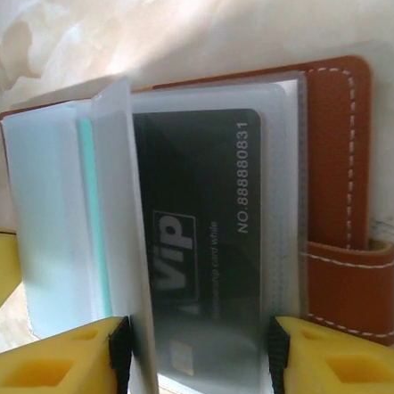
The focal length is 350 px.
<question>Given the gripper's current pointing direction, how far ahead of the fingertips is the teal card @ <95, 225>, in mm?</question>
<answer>Around 35 mm forward.</answer>
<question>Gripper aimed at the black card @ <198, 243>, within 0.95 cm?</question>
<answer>No</answer>
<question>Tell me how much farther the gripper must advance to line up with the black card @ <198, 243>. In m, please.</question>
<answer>I'd say 0.013 m.</answer>
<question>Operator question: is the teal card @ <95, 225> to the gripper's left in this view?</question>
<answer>Yes</answer>
